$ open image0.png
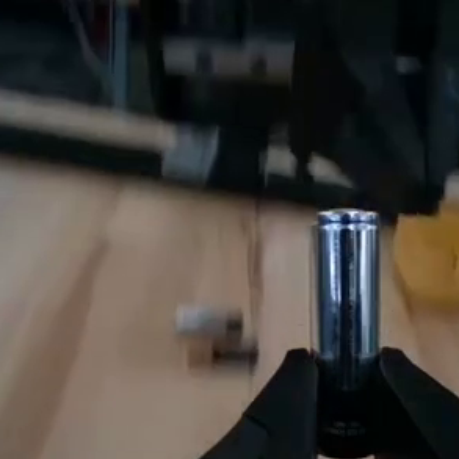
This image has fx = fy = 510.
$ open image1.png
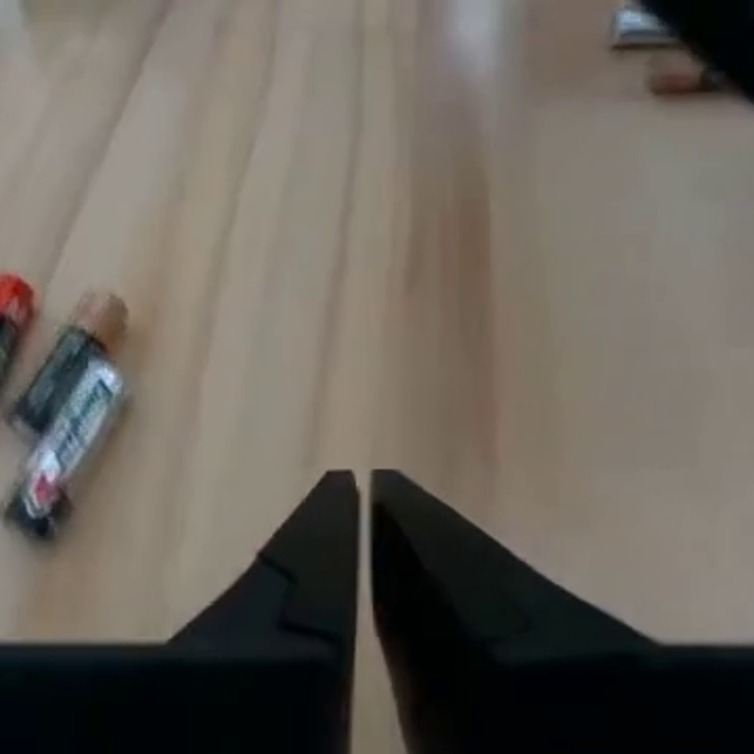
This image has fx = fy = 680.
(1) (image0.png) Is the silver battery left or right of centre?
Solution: right
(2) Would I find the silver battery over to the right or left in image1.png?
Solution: left
